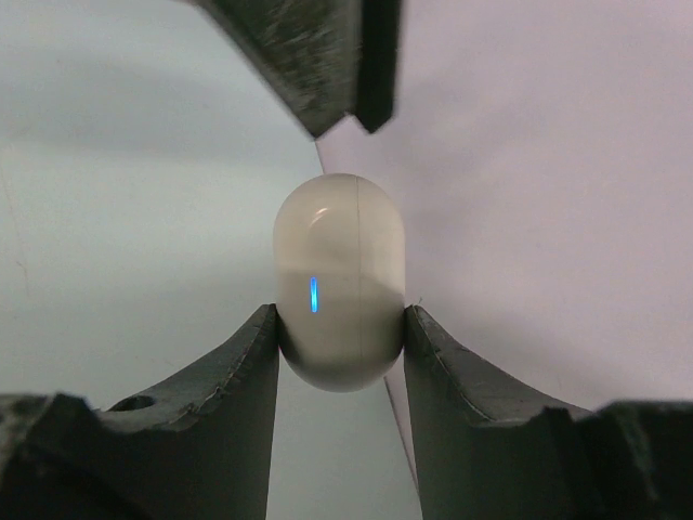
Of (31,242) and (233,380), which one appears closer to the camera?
(233,380)

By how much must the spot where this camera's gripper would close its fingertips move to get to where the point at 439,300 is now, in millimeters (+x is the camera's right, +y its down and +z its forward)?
(117, 33, 434)

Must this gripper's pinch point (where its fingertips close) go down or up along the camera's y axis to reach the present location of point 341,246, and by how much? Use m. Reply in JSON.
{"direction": "up", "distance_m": 0.022}

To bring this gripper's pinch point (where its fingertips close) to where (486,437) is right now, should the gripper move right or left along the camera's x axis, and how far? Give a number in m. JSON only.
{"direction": "right", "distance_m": 0.020}

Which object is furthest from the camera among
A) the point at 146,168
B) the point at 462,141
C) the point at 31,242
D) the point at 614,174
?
the point at 462,141

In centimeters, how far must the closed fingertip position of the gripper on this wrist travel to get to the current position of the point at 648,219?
39.8

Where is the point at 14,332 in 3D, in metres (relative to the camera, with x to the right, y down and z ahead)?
(-0.274, 0.059, 0.379)

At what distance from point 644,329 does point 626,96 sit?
8.64 inches

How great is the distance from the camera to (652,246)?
0.425m

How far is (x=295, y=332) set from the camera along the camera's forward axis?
5.42 inches

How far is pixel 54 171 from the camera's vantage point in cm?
44.5

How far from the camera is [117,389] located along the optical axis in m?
0.415

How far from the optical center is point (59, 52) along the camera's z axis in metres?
0.491

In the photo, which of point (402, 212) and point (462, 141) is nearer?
point (462, 141)

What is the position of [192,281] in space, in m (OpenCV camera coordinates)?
(-0.167, 0.023, 0.501)

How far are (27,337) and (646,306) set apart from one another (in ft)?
1.798

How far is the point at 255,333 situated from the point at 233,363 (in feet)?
0.067

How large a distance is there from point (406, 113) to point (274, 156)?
7.45 inches

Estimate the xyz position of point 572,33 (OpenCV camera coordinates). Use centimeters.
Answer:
(22.8, -22.9, 46.8)

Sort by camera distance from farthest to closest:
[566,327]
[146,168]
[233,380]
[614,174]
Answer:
[146,168]
[566,327]
[614,174]
[233,380]

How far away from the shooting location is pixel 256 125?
0.647 meters

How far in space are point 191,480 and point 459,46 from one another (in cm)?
58.7

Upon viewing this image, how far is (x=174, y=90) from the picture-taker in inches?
22.65

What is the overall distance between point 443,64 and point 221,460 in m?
0.580

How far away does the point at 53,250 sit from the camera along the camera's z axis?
420mm

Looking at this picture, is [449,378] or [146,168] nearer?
[449,378]

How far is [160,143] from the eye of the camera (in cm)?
53.6
